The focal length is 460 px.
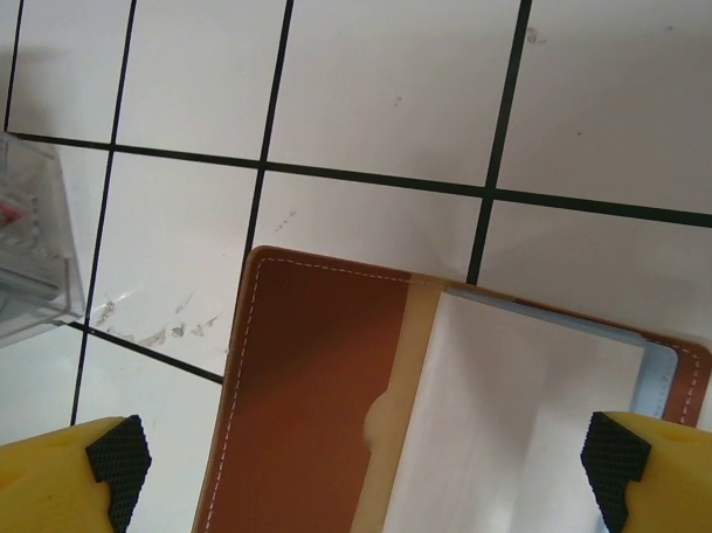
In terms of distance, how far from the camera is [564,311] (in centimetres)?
15.4

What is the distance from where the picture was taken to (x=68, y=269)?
259mm

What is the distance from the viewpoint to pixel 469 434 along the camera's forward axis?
0.16 meters

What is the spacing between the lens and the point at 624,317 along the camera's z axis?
14.7cm

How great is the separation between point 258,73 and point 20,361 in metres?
0.23

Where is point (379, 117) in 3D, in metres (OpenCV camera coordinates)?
(0.009, -0.059, 0.183)

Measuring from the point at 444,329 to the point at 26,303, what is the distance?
0.788ft

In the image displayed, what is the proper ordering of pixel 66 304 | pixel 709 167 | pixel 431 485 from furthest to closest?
1. pixel 66 304
2. pixel 431 485
3. pixel 709 167

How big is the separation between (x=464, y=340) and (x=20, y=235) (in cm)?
25.4

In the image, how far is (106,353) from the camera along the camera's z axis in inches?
9.64

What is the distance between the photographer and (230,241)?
212 millimetres

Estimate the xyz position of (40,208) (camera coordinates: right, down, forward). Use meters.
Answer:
(-0.187, -0.034, 0.270)

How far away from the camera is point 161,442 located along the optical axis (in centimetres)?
22.8

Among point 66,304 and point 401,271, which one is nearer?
point 401,271

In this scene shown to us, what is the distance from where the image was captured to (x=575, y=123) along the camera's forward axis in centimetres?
15.4

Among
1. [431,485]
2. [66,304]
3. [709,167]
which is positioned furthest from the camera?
[66,304]

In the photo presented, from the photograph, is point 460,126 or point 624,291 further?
point 460,126

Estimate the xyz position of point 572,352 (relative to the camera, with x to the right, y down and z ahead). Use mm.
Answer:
(72, 28, 152)

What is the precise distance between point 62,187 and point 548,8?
0.853 feet

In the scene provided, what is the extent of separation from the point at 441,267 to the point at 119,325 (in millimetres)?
174

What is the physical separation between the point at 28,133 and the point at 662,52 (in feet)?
1.06

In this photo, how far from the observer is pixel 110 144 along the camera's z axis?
247mm

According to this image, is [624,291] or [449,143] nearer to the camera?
[624,291]
